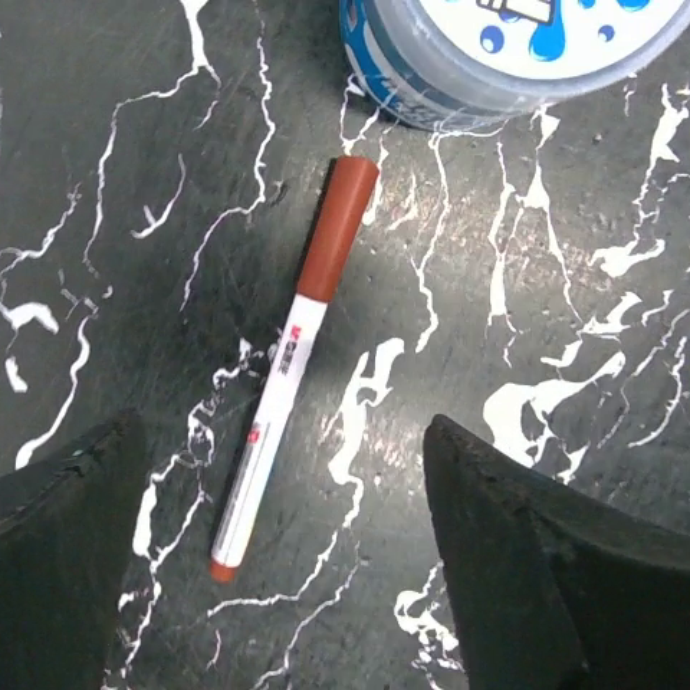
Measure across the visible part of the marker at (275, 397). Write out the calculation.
Actual span ≈ 13.9 cm
Edge pixels: (213, 576), (360, 159)
Span in the image = √((360 − 213)² + (576 − 159)²) = 442 px
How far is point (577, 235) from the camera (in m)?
0.19
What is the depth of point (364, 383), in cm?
20.1
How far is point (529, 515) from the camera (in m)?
0.08
